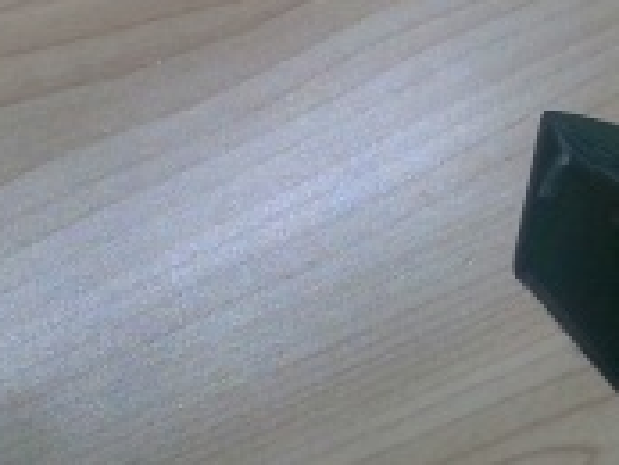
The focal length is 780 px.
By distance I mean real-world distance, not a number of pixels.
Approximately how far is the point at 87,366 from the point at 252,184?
0.052 metres

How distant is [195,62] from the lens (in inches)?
6.98

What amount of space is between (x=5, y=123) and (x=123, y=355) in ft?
0.189

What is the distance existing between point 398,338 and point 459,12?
89mm

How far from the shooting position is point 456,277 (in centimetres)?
17.0

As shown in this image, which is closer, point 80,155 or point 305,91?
point 80,155

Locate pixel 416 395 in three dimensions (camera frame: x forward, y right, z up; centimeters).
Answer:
(15.8, 2.0, -3.1)

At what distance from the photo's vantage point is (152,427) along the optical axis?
143mm

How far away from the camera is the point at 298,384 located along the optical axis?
0.503 feet

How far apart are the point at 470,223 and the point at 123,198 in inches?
2.95

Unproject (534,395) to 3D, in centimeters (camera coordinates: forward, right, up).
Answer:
(16.4, 4.3, -3.1)

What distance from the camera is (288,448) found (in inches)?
5.82

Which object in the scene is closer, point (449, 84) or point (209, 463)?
point (209, 463)

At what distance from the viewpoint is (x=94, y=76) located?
0.557 ft

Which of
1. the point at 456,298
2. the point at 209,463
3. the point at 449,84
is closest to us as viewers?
the point at 209,463

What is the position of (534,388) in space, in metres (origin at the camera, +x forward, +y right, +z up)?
(0.164, 0.043, -0.030)

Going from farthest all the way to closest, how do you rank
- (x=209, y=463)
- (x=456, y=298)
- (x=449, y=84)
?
1. (x=449, y=84)
2. (x=456, y=298)
3. (x=209, y=463)

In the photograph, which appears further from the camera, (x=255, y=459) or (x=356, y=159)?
(x=356, y=159)

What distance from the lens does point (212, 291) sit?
15.6cm

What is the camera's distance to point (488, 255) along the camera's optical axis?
174mm

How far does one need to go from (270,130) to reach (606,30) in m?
0.096

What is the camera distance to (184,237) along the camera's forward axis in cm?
15.9

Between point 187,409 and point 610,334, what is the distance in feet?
0.256
